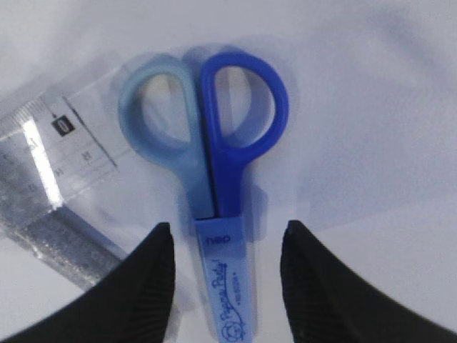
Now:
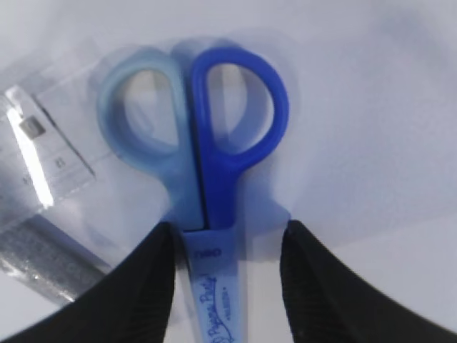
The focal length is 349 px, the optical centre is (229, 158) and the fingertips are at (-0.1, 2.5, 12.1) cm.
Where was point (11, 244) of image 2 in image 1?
[42, 232]
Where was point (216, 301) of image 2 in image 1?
[227, 286]
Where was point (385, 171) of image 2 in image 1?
[382, 162]
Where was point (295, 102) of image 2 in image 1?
[295, 100]
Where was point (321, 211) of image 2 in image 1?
[322, 200]
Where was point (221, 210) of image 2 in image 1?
[229, 199]
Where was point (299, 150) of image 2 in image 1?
[300, 144]
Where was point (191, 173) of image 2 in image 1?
[201, 166]
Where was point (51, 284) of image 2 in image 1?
[77, 269]
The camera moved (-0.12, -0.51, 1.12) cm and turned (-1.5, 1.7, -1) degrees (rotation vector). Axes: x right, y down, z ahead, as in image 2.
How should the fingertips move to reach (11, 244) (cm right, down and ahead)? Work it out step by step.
In image 1: (42, 232)
Lens distortion: small
Corrected for the turn = (42, 232) rotated by (1.5, -1.7, 1) degrees = (28, 220)
Parallax in y = 220 − 244 = -24 px
Pixels from centre = 220 − 158 = 62 px
Depth = (focal length × move down − pixels from centre × move ahead) / parallax = (349 × (-0.51) − 62 × 1.12) / (-24) = (-177.99 − 69.44) / (-24) = -247.43 / (-24) = 10.3 cm
Right of the camera = (x − centre x) × depth / focal length = (11 − 229) × 10.3 / 349 = -6.4 cm
Down from the camera = (y − centre y) × depth / focal length = (244 − 158) × 10.3 / 349 = 2.5 cm
From the fingertips = (right, down, depth) − fingertips = (-6.4, 2.5, 10.3) − (-0.1, 2.5, 12.1) = (-6.3, 0.0, -1.8) cm
Between the fingers? no
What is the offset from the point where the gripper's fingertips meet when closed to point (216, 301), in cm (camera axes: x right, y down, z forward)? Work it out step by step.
In image 1: (227, 286)
Lens distortion: small
Corrected for the turn = (227, 286) rotated by (1.5, -1.7, 1) degrees = (215, 276)
Parallax in y = 276 − 301 = -25 px
Pixels from centre = 276 − 158 = 118 px
Depth = (focal length × move down − pixels from centre × move ahead) / parallax = (349 × (-0.51) − 118 × 1.12) / (-25) = (-177.99 − 132.16) / (-25) = -310.15 / (-25) = 12.4 cm
Right of the camera = (x − centre x) × depth / focal length = (216 − 229) × 12.4 / 349 = -0.5 cm
Down from the camera = (y − centre y) × depth / focal length = (301 − 158) × 12.4 / 349 = 5.1 cm
From the fingertips = (right, down, depth) − fingertips = (-0.5, 5.1, 12.4) − (-0.1, 2.5, 12.1) = (-0.4, 2.6, 0.3) cm
Between the fingers? no
